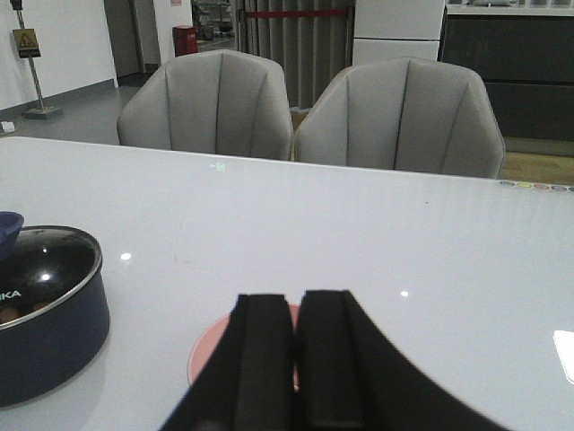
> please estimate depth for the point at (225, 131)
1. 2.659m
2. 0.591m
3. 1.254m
3.
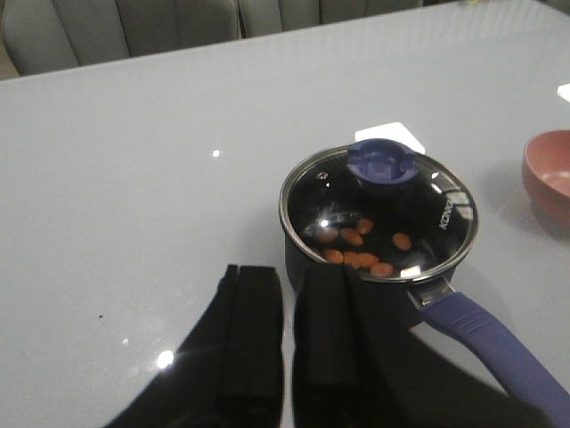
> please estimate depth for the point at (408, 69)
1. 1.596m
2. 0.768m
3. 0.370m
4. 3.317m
2.
